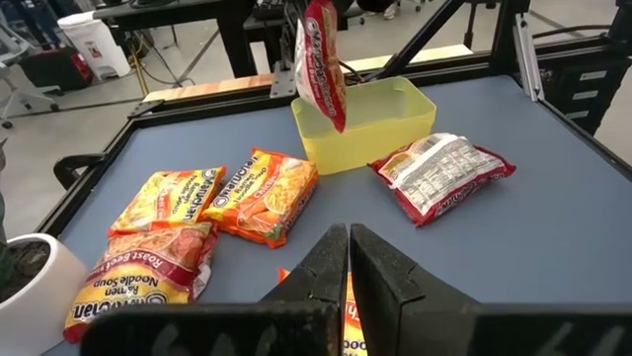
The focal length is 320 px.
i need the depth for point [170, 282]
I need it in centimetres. approximately 30.6 centimetres
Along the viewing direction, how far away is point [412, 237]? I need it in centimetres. approximately 34.9 centimetres
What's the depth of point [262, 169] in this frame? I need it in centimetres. approximately 43.0 centimetres
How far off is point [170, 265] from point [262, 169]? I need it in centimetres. approximately 16.8 centimetres
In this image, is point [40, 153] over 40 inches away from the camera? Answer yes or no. yes
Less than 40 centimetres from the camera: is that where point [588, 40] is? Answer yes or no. no
